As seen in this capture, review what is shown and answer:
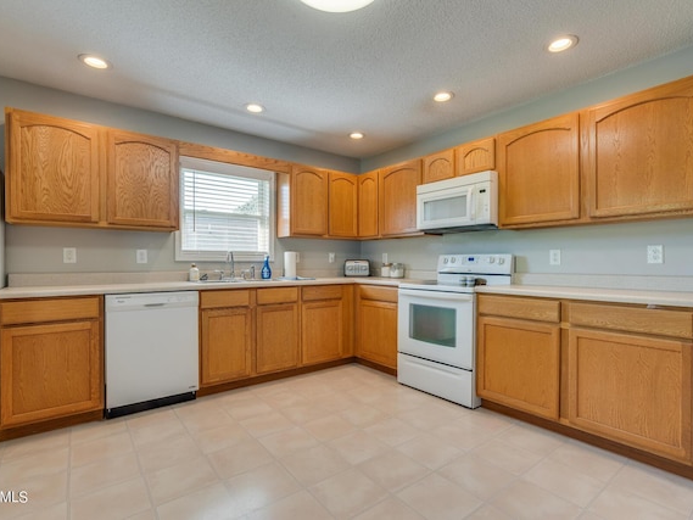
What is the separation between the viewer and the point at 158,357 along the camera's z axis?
8.88 feet

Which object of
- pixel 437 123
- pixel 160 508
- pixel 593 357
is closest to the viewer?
pixel 160 508

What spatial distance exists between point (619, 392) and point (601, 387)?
89 mm

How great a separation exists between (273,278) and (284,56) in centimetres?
218

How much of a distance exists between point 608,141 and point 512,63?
791mm

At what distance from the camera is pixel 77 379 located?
95.6 inches

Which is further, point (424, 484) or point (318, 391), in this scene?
point (318, 391)

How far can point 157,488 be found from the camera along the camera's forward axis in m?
1.76

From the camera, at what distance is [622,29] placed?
2005 millimetres

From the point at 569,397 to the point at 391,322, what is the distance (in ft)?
5.18

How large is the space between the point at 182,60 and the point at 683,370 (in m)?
3.32

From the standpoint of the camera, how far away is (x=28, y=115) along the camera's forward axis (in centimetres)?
248

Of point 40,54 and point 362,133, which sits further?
point 362,133

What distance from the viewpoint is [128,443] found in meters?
2.20

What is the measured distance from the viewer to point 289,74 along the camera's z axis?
2568 millimetres

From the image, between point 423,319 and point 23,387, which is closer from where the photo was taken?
point 23,387

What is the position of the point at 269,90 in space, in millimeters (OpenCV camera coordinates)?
(-582, -1291, 2807)

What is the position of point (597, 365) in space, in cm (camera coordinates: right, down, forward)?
(144, 61, 207)

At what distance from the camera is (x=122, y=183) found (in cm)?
283

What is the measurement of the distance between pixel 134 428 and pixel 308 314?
1618mm

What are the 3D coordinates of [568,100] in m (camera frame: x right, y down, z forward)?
(1.68, -1.20, 2.73)

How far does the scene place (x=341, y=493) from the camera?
171 centimetres

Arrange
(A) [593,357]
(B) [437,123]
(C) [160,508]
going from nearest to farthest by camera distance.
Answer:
(C) [160,508] → (A) [593,357] → (B) [437,123]
